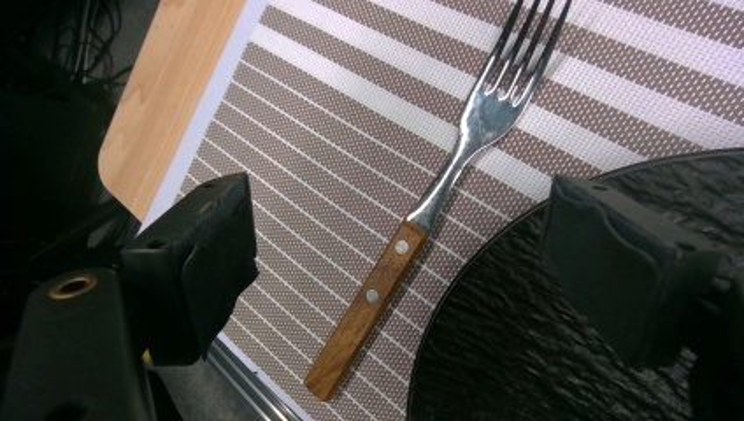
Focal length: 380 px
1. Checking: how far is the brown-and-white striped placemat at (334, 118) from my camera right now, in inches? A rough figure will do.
8 inches
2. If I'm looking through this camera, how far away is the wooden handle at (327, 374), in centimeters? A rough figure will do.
18 centimeters
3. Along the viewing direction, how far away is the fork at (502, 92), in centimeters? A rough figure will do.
16 centimeters
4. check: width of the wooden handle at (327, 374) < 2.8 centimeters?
yes
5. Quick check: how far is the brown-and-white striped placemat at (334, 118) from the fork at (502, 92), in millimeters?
82 millimeters
